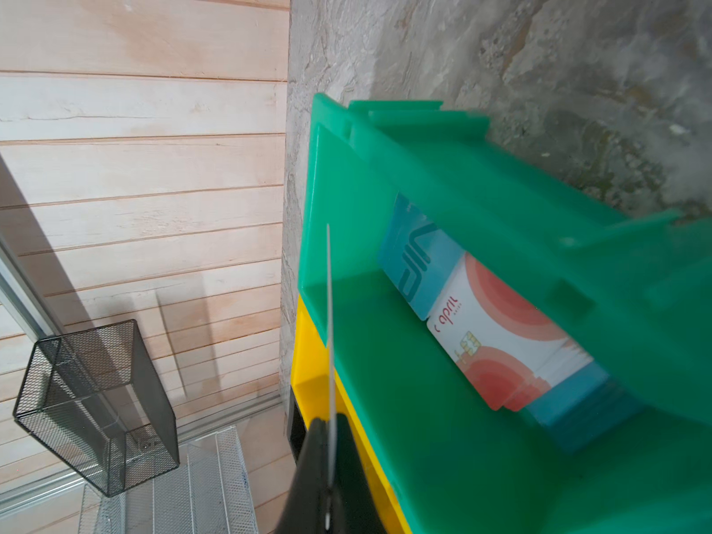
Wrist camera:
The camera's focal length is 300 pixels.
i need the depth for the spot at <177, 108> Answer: 13.7 inches
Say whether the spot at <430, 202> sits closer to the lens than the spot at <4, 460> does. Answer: yes
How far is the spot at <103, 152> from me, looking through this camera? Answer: 13.3 inches
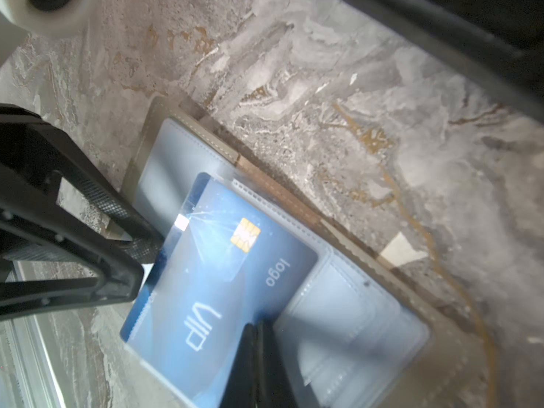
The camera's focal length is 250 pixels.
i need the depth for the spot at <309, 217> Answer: 3.8 inches
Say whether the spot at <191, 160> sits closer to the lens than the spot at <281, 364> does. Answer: no
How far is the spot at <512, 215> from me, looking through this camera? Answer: 3.0 inches
